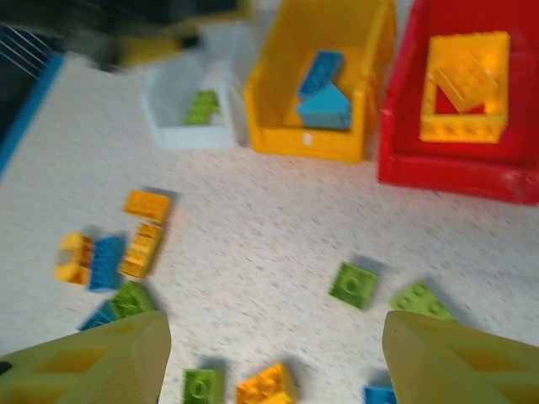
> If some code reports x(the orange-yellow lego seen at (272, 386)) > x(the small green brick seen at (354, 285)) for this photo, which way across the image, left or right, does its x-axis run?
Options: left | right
left
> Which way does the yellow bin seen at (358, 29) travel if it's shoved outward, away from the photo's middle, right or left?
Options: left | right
right
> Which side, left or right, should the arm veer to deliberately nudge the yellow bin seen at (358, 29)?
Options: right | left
right
